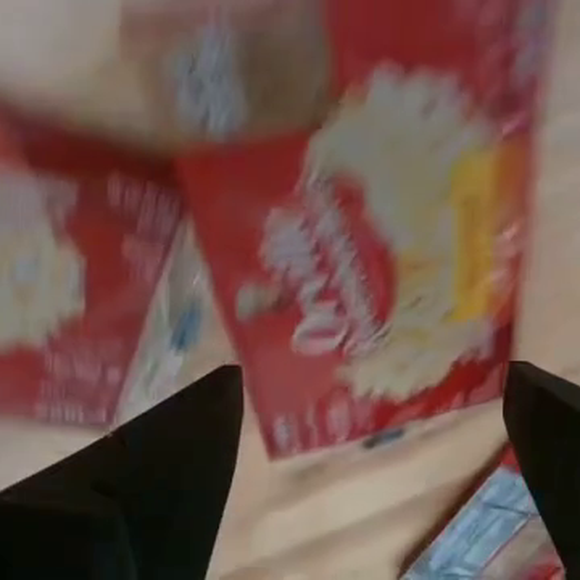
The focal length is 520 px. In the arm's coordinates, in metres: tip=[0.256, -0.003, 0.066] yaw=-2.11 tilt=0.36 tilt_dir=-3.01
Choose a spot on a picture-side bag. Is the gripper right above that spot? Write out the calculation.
Picture-side bag: pixel (389, 276)
Where the gripper would land: (318, 251)
Error right in the image ≈ 0.022 m
Error up in the image ≈ -0.012 m
Image right, in the arm's axes = (cos(yaw), sin(yaw)) = (cos(-2.11), sin(-2.11)) = (-0.513, -0.858)
Image up, in the arm's axes = (-sin(yaw), cos(yaw)) = (0.858, -0.513)
Move = error right × image right + error up × image up = 0.022 × (-0.513, -0.858) + (-0.012) × (0.858, -0.513) = (-0.022, -0.013) m
Target = tip + move = (0.256, -0.003) + (-0.022, -0.013) = (0.234, -0.016) m
Length of the move = √((-0.022)² + (-0.013)²) = 0.026 m
Lined up (within 0.02 m)? 0.026 ≥ 0.02, so no
